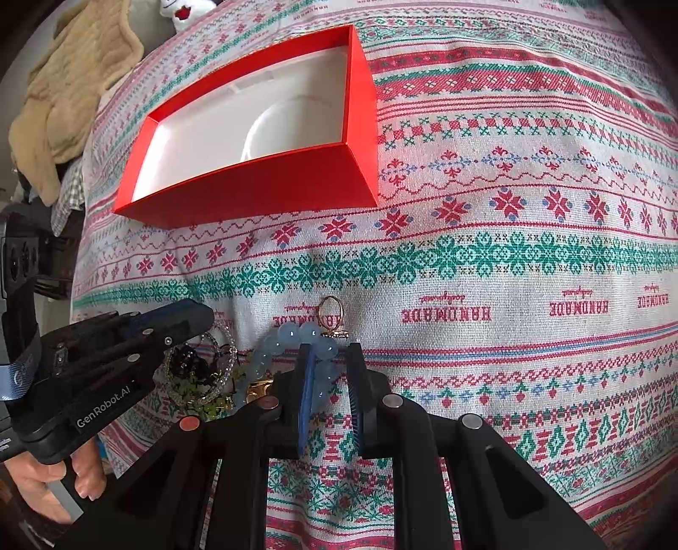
the spot at pixel [261, 314] camera distance: 0.14 m
the spot at pixel [126, 305] compared to the spot at pixel [462, 347], nearer: the spot at pixel [462, 347]
shallower of the spot at pixel [453, 354] and the spot at pixel [162, 323]: the spot at pixel [453, 354]
range to the spot at pixel [241, 132]: 0.12 m
the spot at pixel [390, 270] camera depth: 0.11 m
